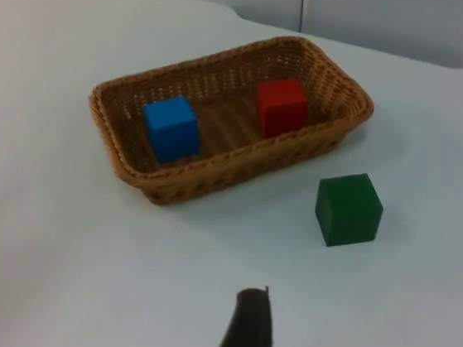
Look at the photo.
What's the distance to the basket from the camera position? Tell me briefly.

From where the picture was taken, the basket is about 20.8 inches away.

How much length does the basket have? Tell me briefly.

A ruler laid along the basket would read about 11.4 inches.

